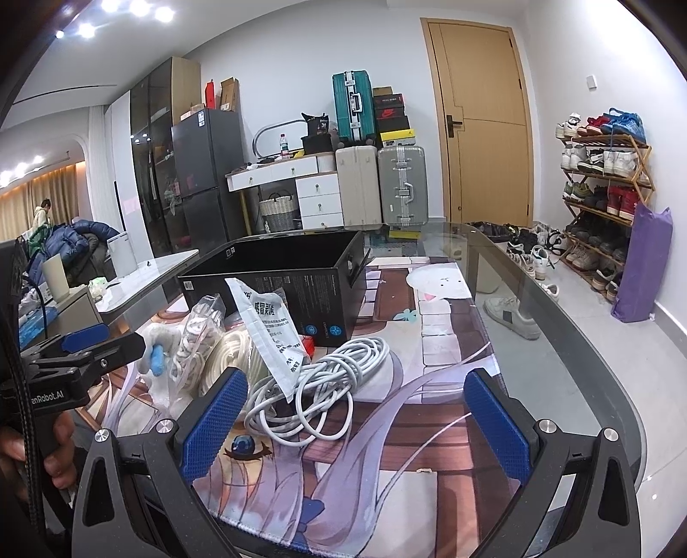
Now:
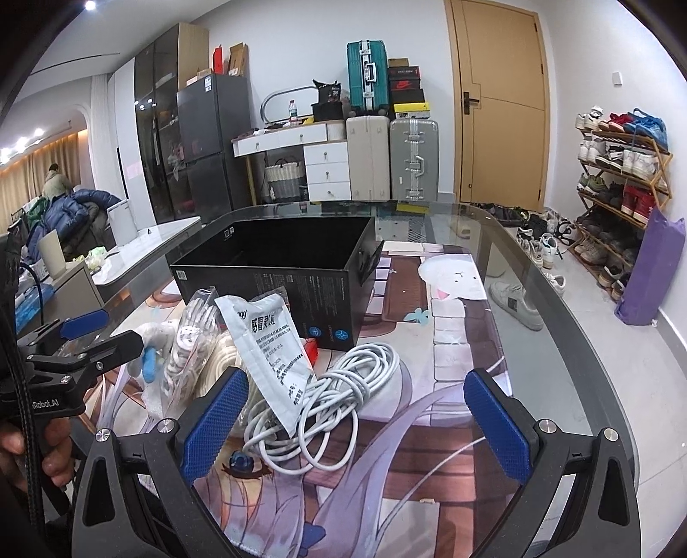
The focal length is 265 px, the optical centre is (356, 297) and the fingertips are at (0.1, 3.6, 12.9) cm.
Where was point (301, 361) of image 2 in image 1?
[298, 348]
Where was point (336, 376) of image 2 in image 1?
[331, 359]
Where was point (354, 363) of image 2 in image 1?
[348, 354]
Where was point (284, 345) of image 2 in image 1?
[283, 333]
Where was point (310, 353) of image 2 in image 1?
[307, 347]
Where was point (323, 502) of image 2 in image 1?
[321, 477]
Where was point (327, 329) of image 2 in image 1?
[322, 326]
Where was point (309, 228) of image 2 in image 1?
[302, 242]
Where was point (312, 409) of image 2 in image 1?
[309, 383]
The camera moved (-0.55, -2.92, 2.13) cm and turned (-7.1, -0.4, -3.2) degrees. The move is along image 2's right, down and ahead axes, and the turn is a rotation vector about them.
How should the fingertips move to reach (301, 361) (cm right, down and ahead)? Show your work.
Same point in image 1: (298, 348)
Lens distortion: small
With the camera's turn undone = (298, 348) rotated by (7.1, 0.4, 3.2) degrees = (299, 311)
Disparity in y = 311 - 361 = -50 px
Pixels from centre = 311 - 297 = 14 px
Depth = (focal length * move down - pixels from centre * move ahead) / disparity = (265 * (-2.92) - 14 * 2.13) / (-50) = (-773.8 - 29.82) / (-50) = -803.62 / (-50) = 16.1 cm
Right of the camera ~ -3.5 cm
Down from the camera ~ 4.0 cm
Offset = (right, down, depth) - fingertips = (-3.5, 4.0, 16.1) - (0.1, 3.6, 12.9) = (-3.6, 0.4, 3.2) cm
Would closing now pinch that exact spot? no
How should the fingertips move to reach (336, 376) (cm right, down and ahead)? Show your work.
Same point in image 1: (331, 359)
Lens distortion: small
With the camera's turn undone = (331, 359) rotated by (7.1, 0.4, 3.2) degrees = (331, 324)
Disparity in y = 324 - 376 = -52 px
Pixels from centre = 324 - 297 = 27 px
Depth = (focal length * move down - pixels from centre * move ahead) / disparity = (265 * (-2.92) - 27 * 2.13) / (-52) = (-773.8 - 57.51) / (-52) = -831.31 / (-52) = 16.0 cm
Right of the camera ~ -1.3 cm
Down from the camera ~ 4.9 cm
Offset = (right, down, depth) - fingertips = (-1.3, 4.9, 16.0) - (0.1, 3.6, 12.9) = (-1.4, 1.3, 3.1) cm
Would closing now pinch that exact spot? no
